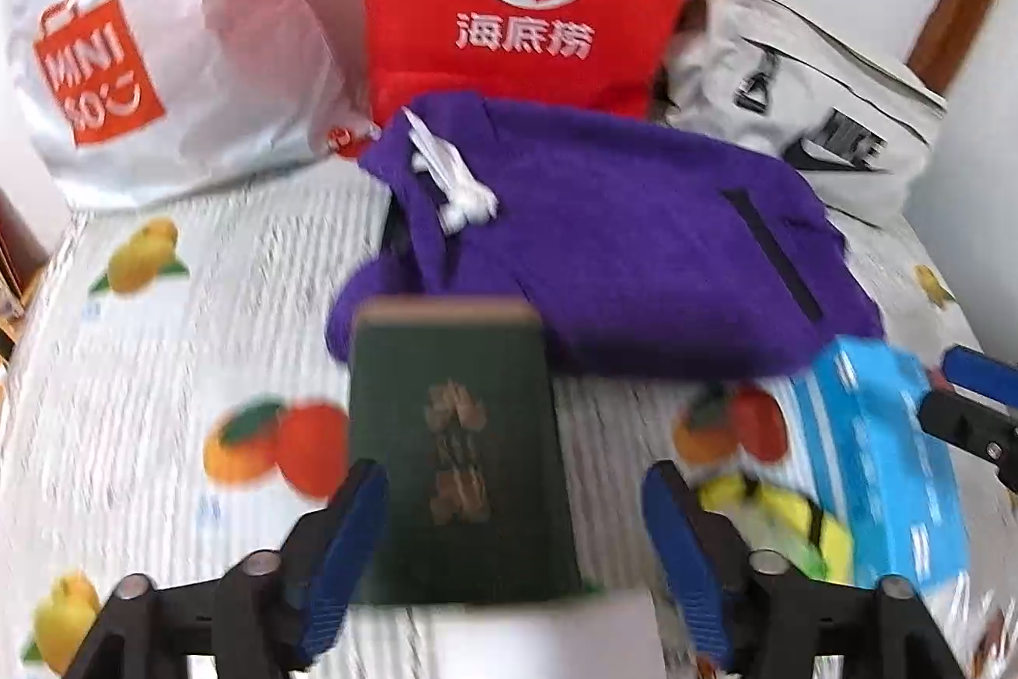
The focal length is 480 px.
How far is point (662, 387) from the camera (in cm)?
26.0
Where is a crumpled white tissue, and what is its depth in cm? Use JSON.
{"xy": [457, 187], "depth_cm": 28.6}
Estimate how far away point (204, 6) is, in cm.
15.9
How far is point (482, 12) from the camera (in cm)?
27.2
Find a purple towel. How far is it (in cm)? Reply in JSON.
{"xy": [601, 241], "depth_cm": 30.9}
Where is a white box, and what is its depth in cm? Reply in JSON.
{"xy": [554, 661], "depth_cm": 14.0}
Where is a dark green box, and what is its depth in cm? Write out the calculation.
Location: (461, 451)
Endpoints: (349, 456), (561, 446)
Size in pixels = √((561 − 349)² + (456 − 446)²) = 212 px
Physical size ≈ 7.6 cm
Distance = focal length × physical size ÷ size in pixels = 480 × 7.6 ÷ 212 = 17.2 cm
